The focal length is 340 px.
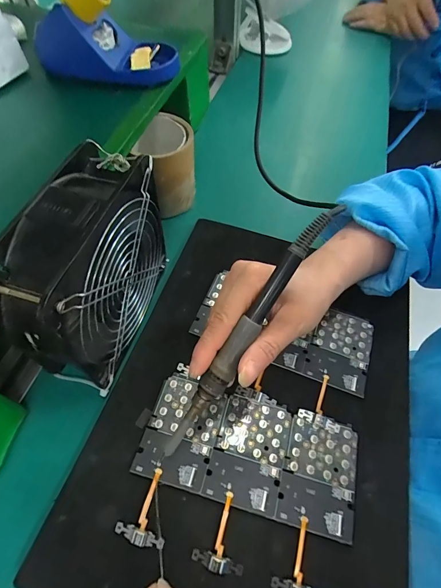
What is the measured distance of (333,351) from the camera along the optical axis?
0.316 meters

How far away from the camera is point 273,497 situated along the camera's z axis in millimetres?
258

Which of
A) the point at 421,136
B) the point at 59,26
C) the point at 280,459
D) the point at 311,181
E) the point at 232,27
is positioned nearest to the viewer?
the point at 280,459

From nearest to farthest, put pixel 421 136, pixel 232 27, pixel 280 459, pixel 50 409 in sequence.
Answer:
pixel 280 459 → pixel 50 409 → pixel 232 27 → pixel 421 136

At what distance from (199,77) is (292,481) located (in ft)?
1.611

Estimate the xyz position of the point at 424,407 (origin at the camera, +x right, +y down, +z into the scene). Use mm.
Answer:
(169, 94, 278)

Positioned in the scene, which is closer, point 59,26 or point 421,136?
point 59,26

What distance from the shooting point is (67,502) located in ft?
0.854

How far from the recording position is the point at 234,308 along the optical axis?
23.2 centimetres

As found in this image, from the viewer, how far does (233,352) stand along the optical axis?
0.232 meters

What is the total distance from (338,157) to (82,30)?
37.81 inches

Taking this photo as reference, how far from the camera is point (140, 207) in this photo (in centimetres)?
26.1

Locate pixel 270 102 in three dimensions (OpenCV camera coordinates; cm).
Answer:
(12.0, -46.3, 78.0)

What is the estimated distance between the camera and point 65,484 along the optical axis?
0.871 ft

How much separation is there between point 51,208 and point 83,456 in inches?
7.53

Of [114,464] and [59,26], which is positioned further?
[59,26]

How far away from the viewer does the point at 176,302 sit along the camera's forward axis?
0.353 m

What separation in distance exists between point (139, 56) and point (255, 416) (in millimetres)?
404

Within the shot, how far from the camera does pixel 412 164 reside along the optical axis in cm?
84.2

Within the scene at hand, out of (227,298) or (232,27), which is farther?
(232,27)

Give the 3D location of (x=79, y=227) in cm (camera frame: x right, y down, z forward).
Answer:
(-8.8, -4.2, 21.1)

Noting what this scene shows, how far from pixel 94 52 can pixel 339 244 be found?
32.6cm

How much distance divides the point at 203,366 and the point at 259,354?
0.128 ft
